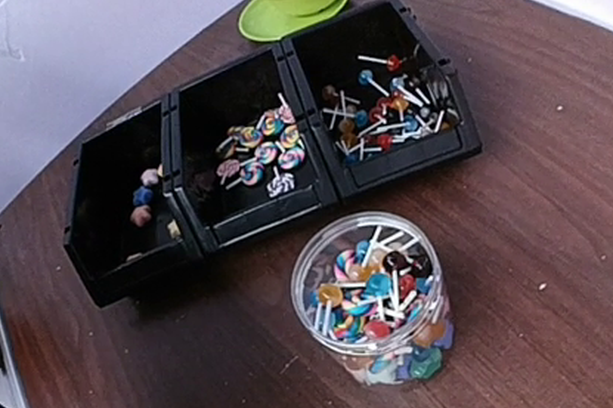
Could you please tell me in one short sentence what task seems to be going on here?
Small candy-like pieces seem to be getting sorted by type into separate compartments.

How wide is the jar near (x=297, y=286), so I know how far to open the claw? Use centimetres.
8.6 centimetres

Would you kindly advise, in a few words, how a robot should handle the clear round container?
Grip gently and keep it upright.

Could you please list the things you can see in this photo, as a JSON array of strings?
["table", "black bins", "clear round container", "miniature lollipops", "small colorful pieces", "bright green object"]

